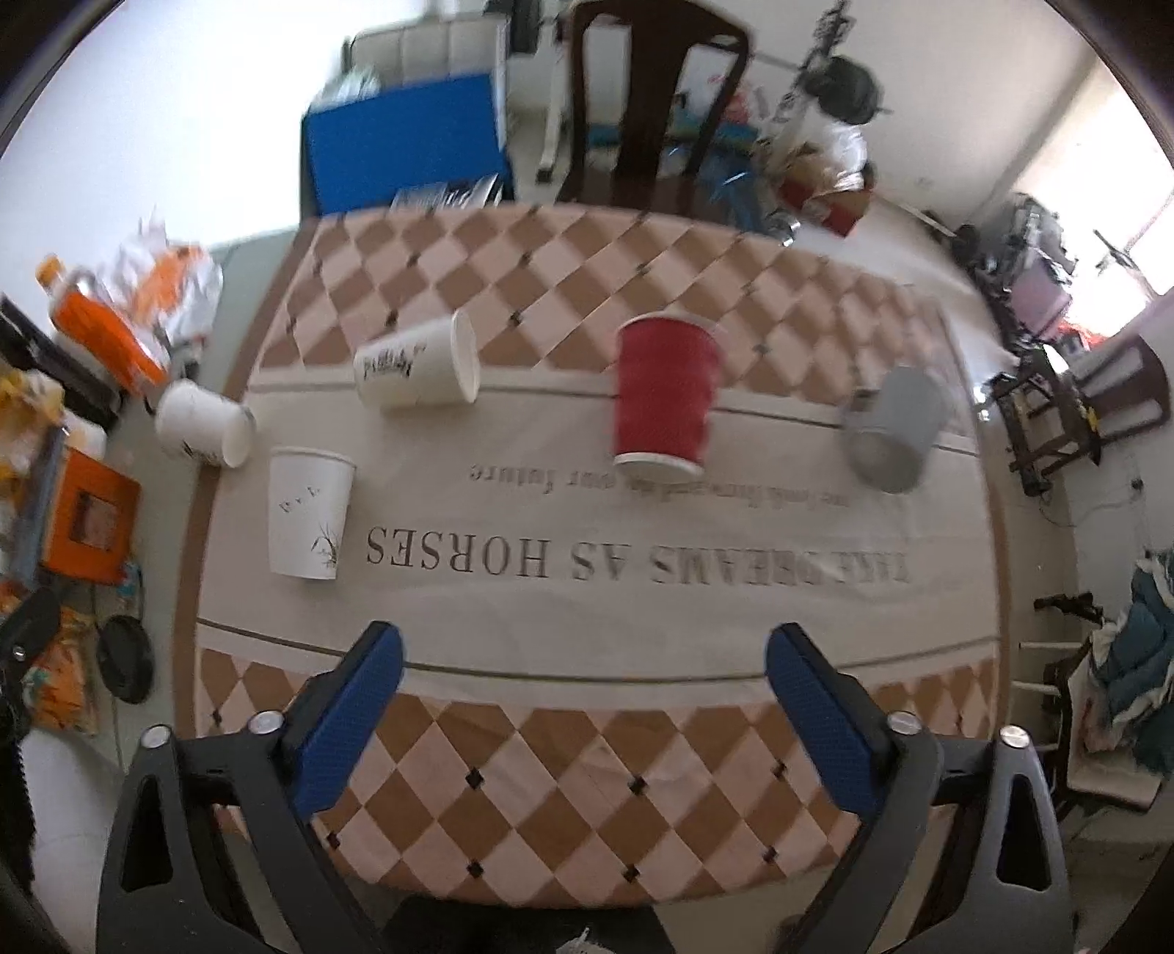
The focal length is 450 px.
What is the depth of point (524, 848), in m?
0.27
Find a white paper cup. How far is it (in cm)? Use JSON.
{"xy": [307, 481], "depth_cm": 27.2}
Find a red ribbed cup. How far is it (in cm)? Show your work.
Location: (670, 356)
Endpoints: (617, 395), (712, 400)
Apparent span = √((712 - 617)² + (400 - 395)²) = 95 px
Actual span ≈ 6.9 cm
Distance = focal length · actual span / apparent span = 450 · 6.9 / 95 = 32.7 cm
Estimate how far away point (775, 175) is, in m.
1.53
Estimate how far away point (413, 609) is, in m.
0.32
